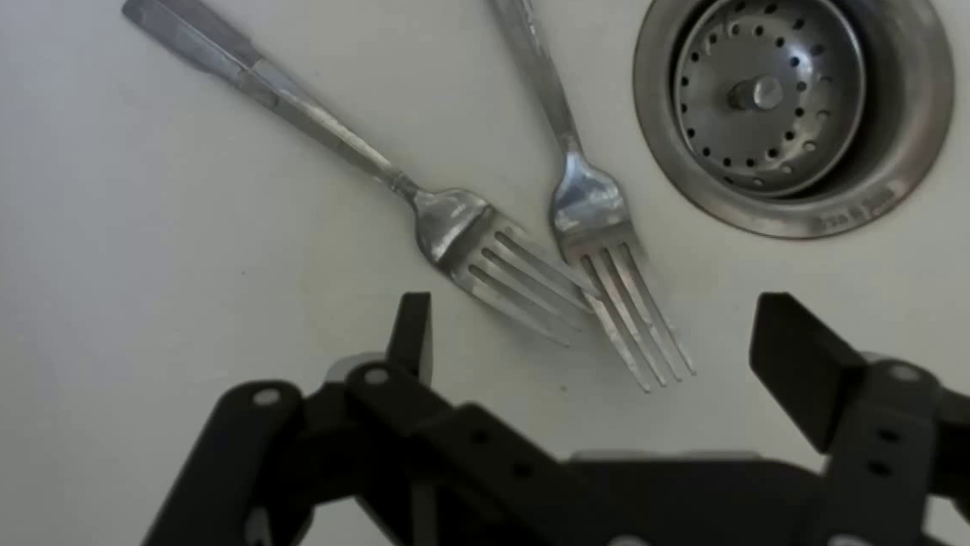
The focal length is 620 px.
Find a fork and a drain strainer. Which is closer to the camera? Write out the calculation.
Fork: pixel (475, 244), depth ≈ 20.7 cm
Drain strainer: pixel (769, 95), depth ≈ 23.3 cm
Compare the depths: 20.7 < 23.3
Closer to the camera: fork
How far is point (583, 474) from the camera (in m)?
0.085
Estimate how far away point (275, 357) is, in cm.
20.4
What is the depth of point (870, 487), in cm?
8.0
